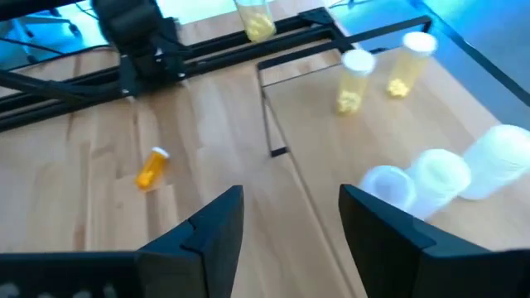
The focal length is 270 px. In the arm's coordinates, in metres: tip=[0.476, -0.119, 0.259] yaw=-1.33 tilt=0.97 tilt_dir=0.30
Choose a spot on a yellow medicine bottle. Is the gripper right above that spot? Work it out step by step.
Yellow medicine bottle: at (150, 173)
Where the gripper would land: (298, 288)
Error right in the picture ≈ -0.217 m
Error up in the picture ≈ 0.157 m
Picture right, in the arm's axes = (cos(yaw), sin(yaw)) = (cos(-1.33), sin(-1.33)) = (0.238, -0.971)
Picture up, in the arm's axes = (-sin(yaw), cos(yaw)) = (0.971, 0.238)
Move = error right · picture right + error up · picture up = -0.217 · (0.238, -0.971) + 0.157 · (0.971, 0.238) = (0.101, 0.248) m
New position = tip + move = (0.476, -0.119) + (0.101, 0.248) = (0.577, 0.129) m
Distance to move = √(0.101² + 0.248²) = 0.268 m
Lined up (within 0.02 m)? 0.268 ≥ 0.02, so no
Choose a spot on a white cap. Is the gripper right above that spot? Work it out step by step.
White cap: at (358, 58)
Where the gripper would land: (298, 288)
Error right in the picture ≈ 0.061 m
Error up in the picture ≈ 0.146 m
Picture right, in the arm's axes = (cos(yaw), sin(yaw)) = (cos(-1.33), sin(-1.33)) = (0.238, -0.971)
Picture up, in the arm's axes = (-sin(yaw), cos(yaw)) = (0.971, 0.238)
Move = error right · picture right + error up · picture up = 0.061 · (0.238, -0.971) + 0.146 · (0.971, 0.238) = (0.156, -0.024) m
New position = tip + move = (0.476, -0.119) + (0.156, -0.024) = (0.632, -0.143) m
Distance to move = √(0.156² + (-0.024)²) = 0.158 m
Lined up (within 0.02 m)? 0.158 ≥ 0.02, so no
